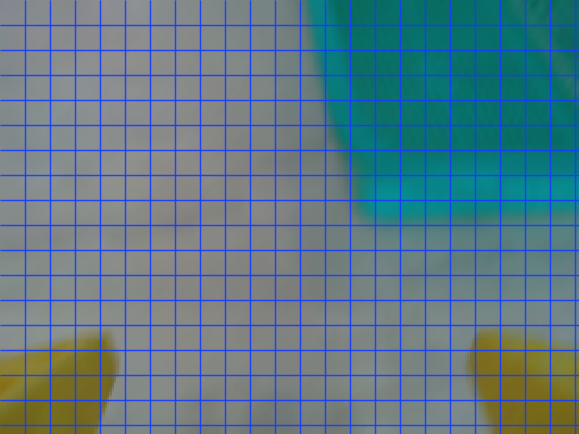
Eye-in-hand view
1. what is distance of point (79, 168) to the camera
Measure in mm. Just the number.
255
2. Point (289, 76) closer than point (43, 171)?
No
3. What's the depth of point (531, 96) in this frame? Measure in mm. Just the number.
308
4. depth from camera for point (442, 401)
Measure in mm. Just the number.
191
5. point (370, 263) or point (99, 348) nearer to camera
point (99, 348)
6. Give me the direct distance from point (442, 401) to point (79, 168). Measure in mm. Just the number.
279
